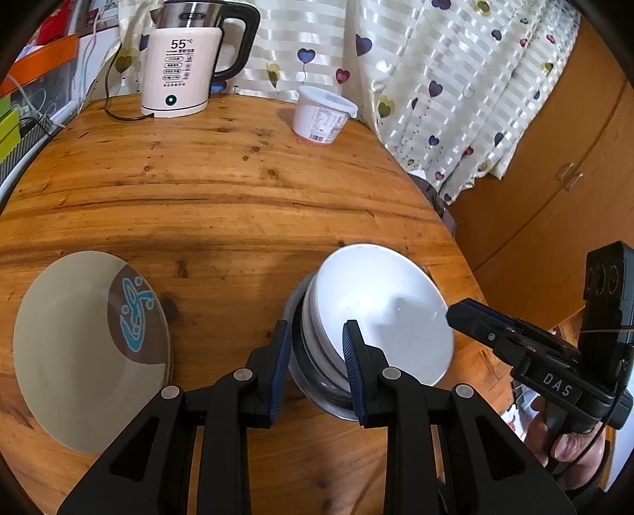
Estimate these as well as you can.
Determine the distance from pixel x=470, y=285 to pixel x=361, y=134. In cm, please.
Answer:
It's about 44.5 cm.
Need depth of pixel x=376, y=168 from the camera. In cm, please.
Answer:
Close to 44.5 cm.
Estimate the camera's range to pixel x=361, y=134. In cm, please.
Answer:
Roughly 55.1 cm.
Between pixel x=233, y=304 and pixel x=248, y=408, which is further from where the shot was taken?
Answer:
Looks like pixel x=233, y=304.
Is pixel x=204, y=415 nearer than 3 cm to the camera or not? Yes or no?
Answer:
No.
